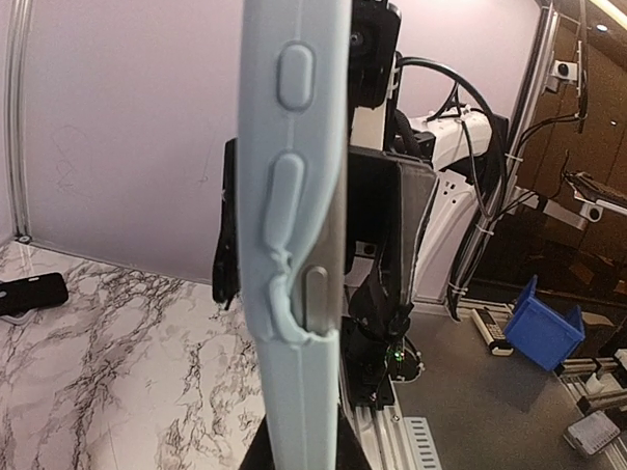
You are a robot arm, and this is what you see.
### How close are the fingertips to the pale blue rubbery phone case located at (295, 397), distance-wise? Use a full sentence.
The Euclidean distance from the gripper fingertips to the pale blue rubbery phone case located at (295, 397) is 0.051 m.

